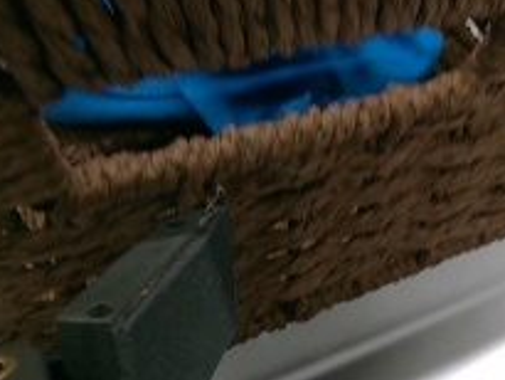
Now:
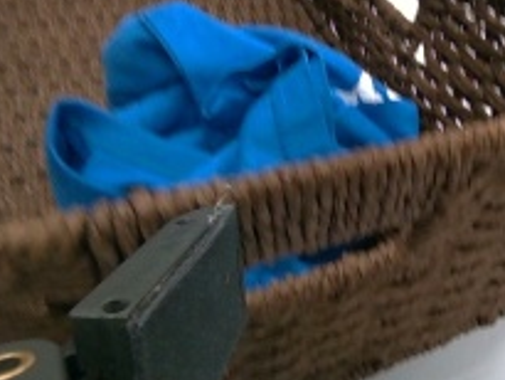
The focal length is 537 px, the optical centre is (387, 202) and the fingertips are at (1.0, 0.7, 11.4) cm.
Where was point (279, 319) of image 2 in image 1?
[298, 170]
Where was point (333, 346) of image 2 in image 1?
[369, 225]
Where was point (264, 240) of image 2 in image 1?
[281, 5]
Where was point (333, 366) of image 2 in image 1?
[368, 255]
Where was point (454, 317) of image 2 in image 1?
out of view
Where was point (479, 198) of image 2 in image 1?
out of view
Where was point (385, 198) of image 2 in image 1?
out of view
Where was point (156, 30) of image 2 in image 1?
out of view
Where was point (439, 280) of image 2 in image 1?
out of view
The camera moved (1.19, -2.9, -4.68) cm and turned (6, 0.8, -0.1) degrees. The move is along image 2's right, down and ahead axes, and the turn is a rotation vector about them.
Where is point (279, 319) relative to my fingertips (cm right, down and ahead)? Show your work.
Same point in image 1: (298, 170)
Lens distortion: small
Without the rotation = (298, 170) rotated by (-6, -0.8, 0.1) degrees = (290, 226)
Disparity in y = 226 − 319 = -93 px
Pixels from centre = 226 − 202 = 24 px
Depth = (focal length × move down − pixels from centre × move ahead) ÷ disparity = (537 × (-2.9) − 24 × (-4.68)) ÷ (-93) = (-1557.3 − (-112.32)) ÷ (-93) = -1444.98 ÷ (-93) = 15.5 cm
Right of the camera = (x − centre x) × depth ÷ focal length = (279 − 387) × 15.5 ÷ 537 = -3.1 cm
Down from the camera = (y − centre y) × depth ÷ focal length = (319 − 202) × 15.5 ÷ 537 = 3.4 cm
Offset = (right, down, depth) − fingertips = (-3.1, 3.4, 15.5) − (1.0, 0.7, 11.4) = (-4.1, 2.7, 4.1) cm
Between the fingers? no
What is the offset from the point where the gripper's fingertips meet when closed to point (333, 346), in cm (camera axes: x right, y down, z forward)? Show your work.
Same point in image 1: (369, 225)
Lens distortion: small
Without the rotation = (369, 225) rotated by (-6, -0.8, 0.1) degrees = (361, 282)
Disparity in y = 282 − 346 = -64 px
Pixels from centre = 282 − 202 = 80 px
Depth = (focal length × move down − pixels from centre × move ahead) ÷ disparity = (537 × (-2.9) − 80 × (-4.68)) ÷ (-64) = (-1557.3 − (-374.4)) ÷ (-64) = -1182.9 ÷ (-64) = 18.5 cm
Right of the camera = (x − centre x) × depth ÷ focal length = (333 − 387) × 18.5 ÷ 537 = -1.9 cm
Down from the camera = (y − centre y) × depth ÷ focal length = (346 − 202) × 18.5 ÷ 537 = 5.0 cm
Offset = (right, down, depth) − fingertips = (-1.9, 5.0, 18.5) − (1.0, 0.7, 11.4) = (-2.9, 4.3, 7.1) cm
Between the fingers? no
